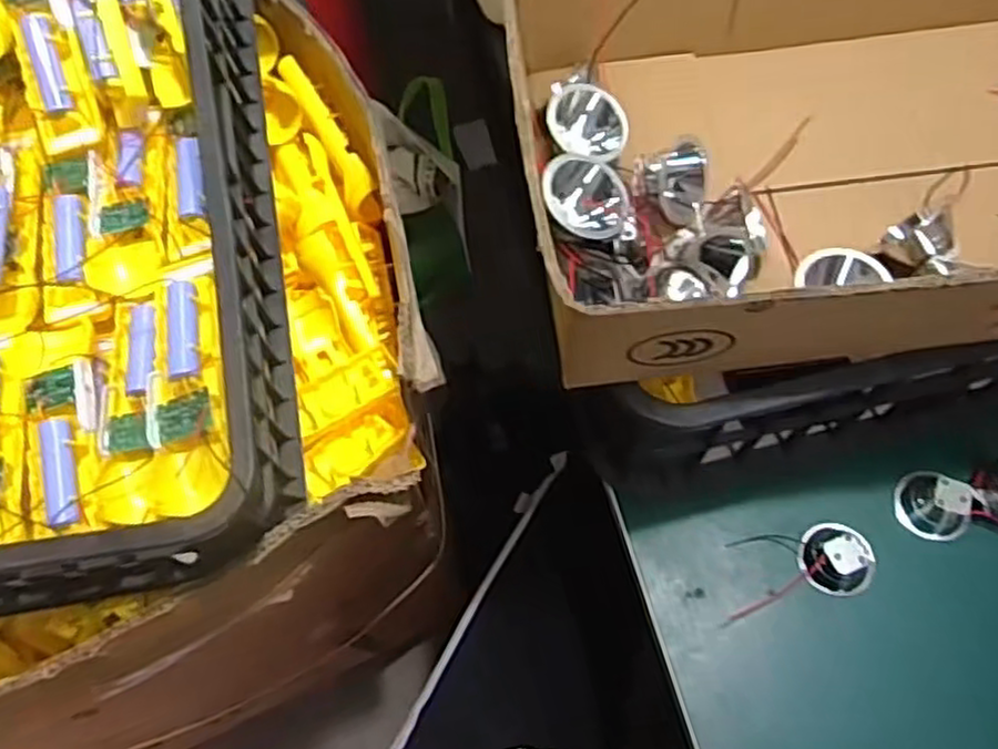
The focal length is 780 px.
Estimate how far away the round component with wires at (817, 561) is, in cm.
46.9
